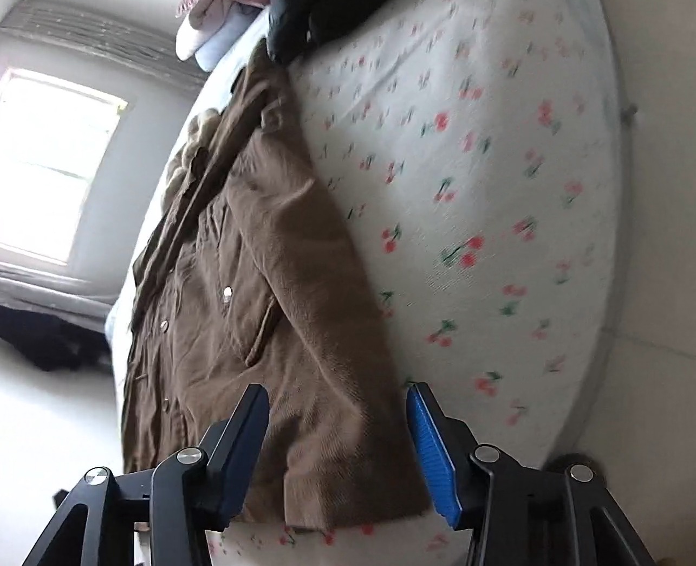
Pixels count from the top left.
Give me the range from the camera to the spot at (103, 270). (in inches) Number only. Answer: 80.3
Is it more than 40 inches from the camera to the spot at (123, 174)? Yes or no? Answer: yes
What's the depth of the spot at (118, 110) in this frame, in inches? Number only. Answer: 75.1
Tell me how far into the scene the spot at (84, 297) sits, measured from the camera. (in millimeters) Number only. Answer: 1743
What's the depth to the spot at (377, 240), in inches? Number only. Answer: 6.7
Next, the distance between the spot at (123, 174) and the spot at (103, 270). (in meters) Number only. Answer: 0.746
